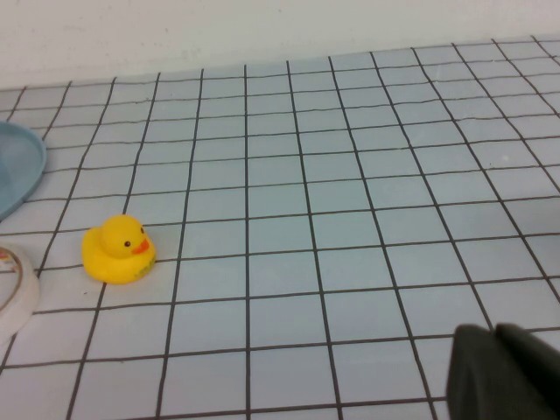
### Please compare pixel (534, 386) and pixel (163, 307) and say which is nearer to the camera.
pixel (534, 386)

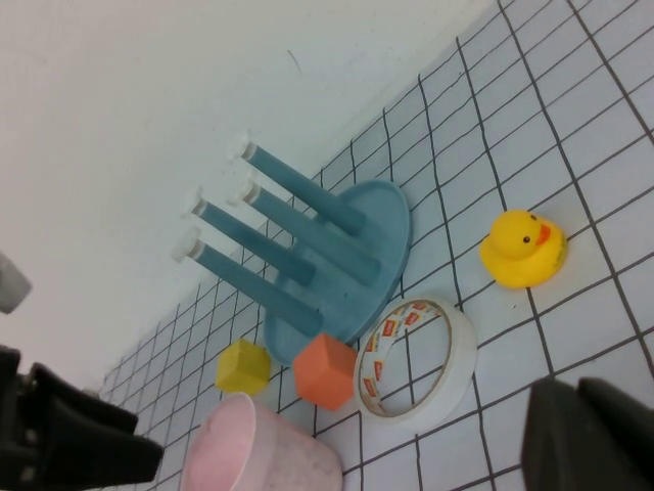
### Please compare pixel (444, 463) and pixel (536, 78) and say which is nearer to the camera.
pixel (444, 463)

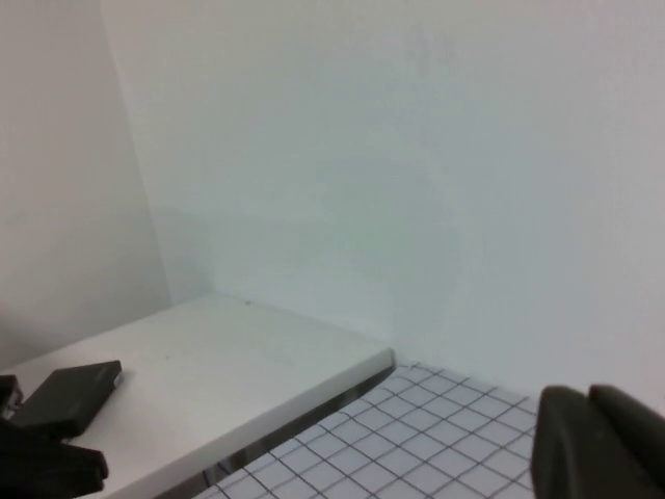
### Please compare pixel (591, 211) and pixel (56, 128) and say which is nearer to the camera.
pixel (591, 211)

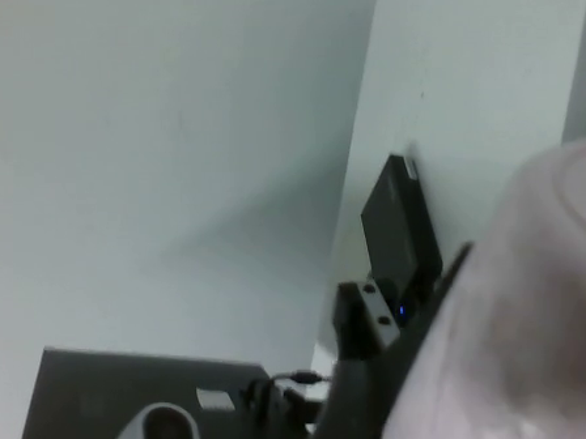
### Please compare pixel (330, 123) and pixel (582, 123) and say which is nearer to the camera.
pixel (582, 123)

